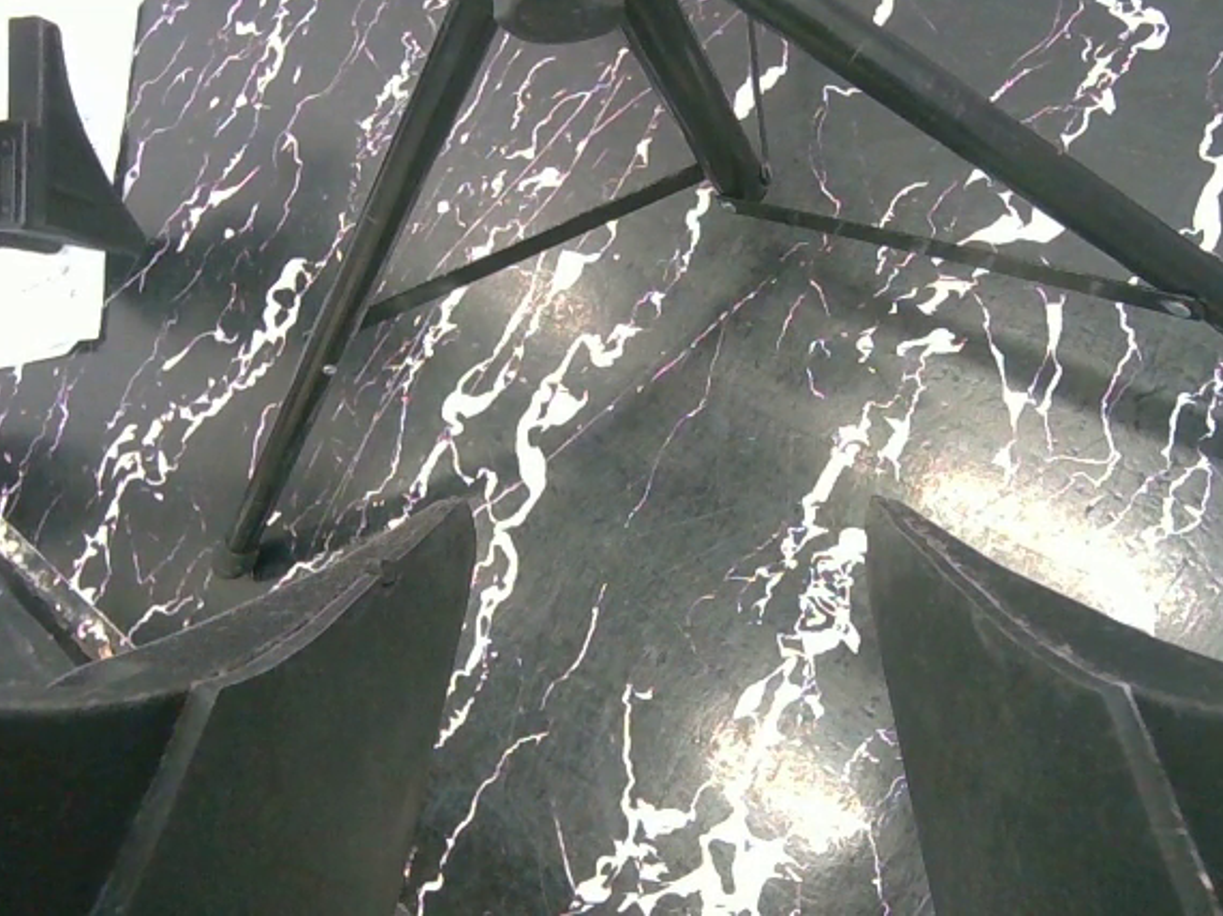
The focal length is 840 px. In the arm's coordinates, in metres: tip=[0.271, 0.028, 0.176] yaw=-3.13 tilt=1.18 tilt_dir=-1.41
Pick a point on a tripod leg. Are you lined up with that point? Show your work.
Tripod leg: at (661, 37)
Spot straight below the gripper: (824, 590)
Offset right in the image ~ -0.014 m
Offset up in the image ~ 0.135 m
Image right, in the arm's axes = (cos(yaw), sin(yaw)) = (cos(-3.13), sin(-3.13)) = (-1.000, -0.012)
Image up, in the arm's axes = (-sin(yaw), cos(yaw)) = (0.012, -1.000)
Move = offset right * image right + offset up * image up = -0.014 * (-1.000, -0.012) + 0.135 * (0.012, -1.000) = (0.016, -0.135) m
Goal = tip + move = (0.271, 0.028) + (0.016, -0.135) = (0.287, -0.107) m
Length of the move = sqrt(0.016**2 + (-0.135)**2) = 0.136 m
Lined up (within 0.02 m)? 0.136 >= 0.02, so no
